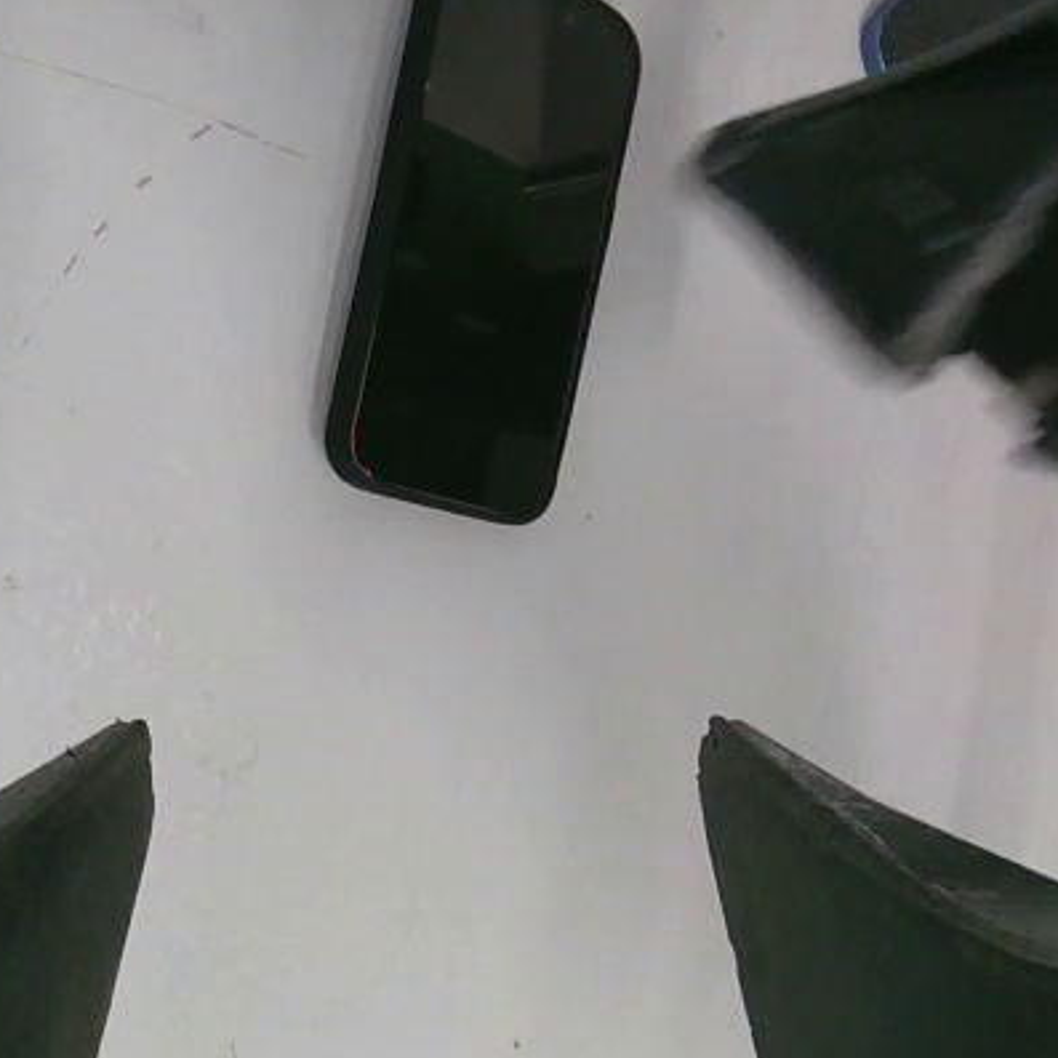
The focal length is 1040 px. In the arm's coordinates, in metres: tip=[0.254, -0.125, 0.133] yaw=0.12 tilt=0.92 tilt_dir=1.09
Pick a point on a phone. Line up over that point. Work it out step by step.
Phone: pixel (521, 65)
Where the gripper would land: (125, 623)
Error right in the image ≈ 0.115 m
Error up in the image ≈ 0.144 m
Image right, in the arm's axes = (cos(yaw), sin(yaw)) = (cos(0.12), sin(0.12)) = (0.993, 0.120)
Image up, in the arm's axes = (-sin(yaw), cos(yaw)) = (-0.120, 0.993)
Move = error right × image right + error up × image up = 0.115 × (0.993, 0.120) + 0.144 × (-0.120, 0.993) = (0.097, 0.157) m
New position = tip + move = (0.254, -0.125) + (0.097, 0.157) = (0.351, 0.032) m
Distance to move = √(0.097² + 0.157²) = 0.185 m
Already lined up (within 0.02 m)? 0.185 ≥ 0.02, so no
